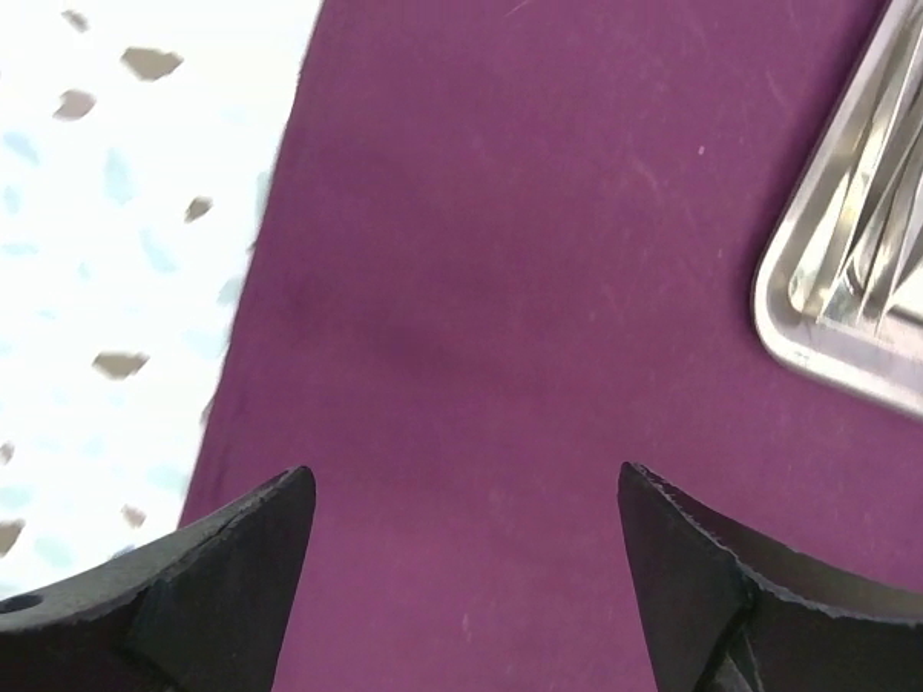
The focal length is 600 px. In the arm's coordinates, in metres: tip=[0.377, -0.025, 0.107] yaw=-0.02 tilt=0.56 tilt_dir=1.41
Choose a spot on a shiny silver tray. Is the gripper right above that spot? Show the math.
Shiny silver tray: at (867, 292)
Going straight down, the gripper lands at: (456, 367)
Gap right in the image ≈ 0.167 m
Gap up in the image ≈ 0.029 m
Image right, in the arm's axes = (cos(yaw), sin(yaw)) = (cos(-0.02), sin(-0.02)) = (1.000, -0.020)
Image up, in the arm's axes = (-sin(yaw), cos(yaw)) = (0.020, 1.000)
Move = gap right × image right + gap up × image up = 0.167 × (1.000, -0.020) + 0.029 × (0.020, 1.000) = (0.168, 0.026) m
New position = tip + move = (0.377, -0.025) + (0.168, 0.026) = (0.545, 0.001) m
Length of the move = √(0.168² + 0.026²) = 0.170 m
Lined up (within 0.02 m)? 0.170 ≥ 0.02, so no
